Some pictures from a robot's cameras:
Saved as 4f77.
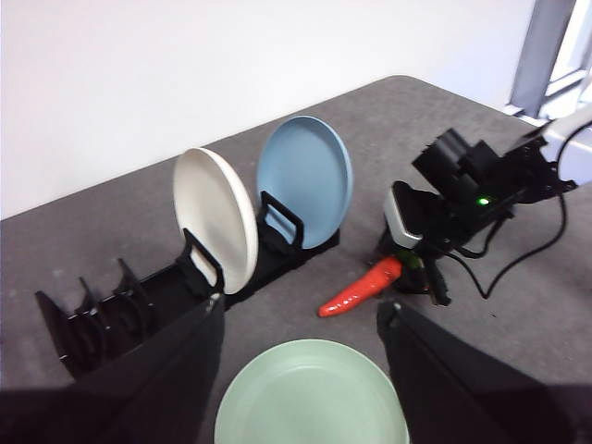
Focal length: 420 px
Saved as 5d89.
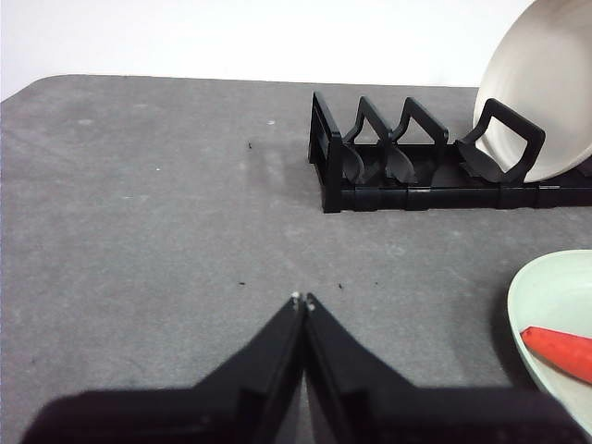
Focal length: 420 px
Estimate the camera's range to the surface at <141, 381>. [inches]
10 inches from the camera.

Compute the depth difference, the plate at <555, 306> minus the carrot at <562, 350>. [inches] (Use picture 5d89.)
Just about 2 inches.

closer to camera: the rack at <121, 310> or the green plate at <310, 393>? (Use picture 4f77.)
The green plate, I think.

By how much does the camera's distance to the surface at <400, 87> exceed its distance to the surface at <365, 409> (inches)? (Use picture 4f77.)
The surface at <400, 87> sits 27 inches further back.

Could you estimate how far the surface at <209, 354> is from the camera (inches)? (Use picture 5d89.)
It's 10 inches away.

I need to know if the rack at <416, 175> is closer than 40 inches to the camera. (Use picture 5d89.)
Yes

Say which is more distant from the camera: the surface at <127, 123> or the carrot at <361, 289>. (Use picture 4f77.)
The surface at <127, 123>, by depth.

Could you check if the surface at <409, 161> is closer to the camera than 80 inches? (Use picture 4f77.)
Yes

